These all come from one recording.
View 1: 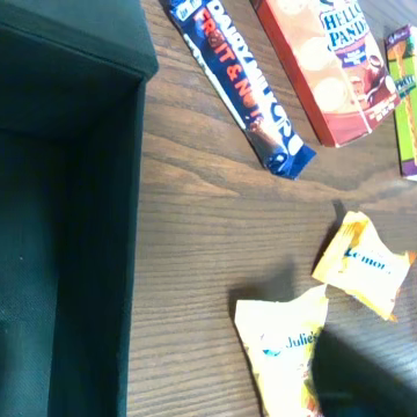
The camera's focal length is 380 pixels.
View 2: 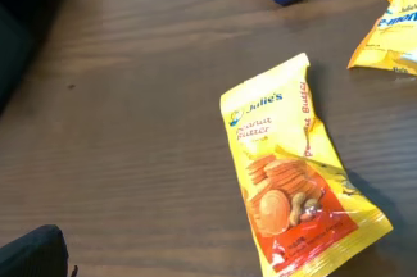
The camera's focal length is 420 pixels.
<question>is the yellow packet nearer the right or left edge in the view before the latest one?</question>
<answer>Right</answer>
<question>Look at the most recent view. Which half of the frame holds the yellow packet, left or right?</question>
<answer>Right</answer>
